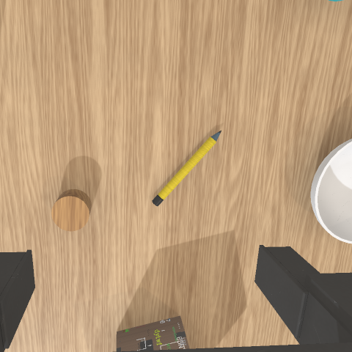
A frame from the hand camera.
[INFO] the cylinder located at (72, 209) lateral displacement relative to the gripper: Left: 6 centimeters
[INFO] the pen located at (185, 169) lateral displacement relative to the gripper: Right: 7 centimeters
[INFO] the cylinder located at (72, 209) offset from the jaw tips along pointing direction: 22 centimeters
[INFO] fingers to the pen located at (185, 169) forward along the gripper's pointing direction: 24 centimeters
